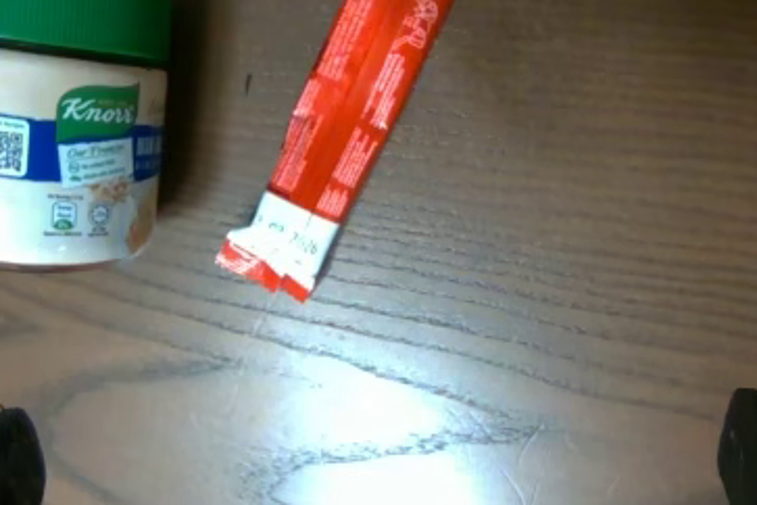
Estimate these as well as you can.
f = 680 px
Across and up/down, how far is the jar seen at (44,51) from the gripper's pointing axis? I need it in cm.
Left by 8.4 cm, up by 3.7 cm
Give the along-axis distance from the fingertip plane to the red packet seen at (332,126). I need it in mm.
131 mm
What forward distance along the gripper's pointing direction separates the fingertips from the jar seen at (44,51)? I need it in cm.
10.5 cm
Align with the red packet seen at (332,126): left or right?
Left
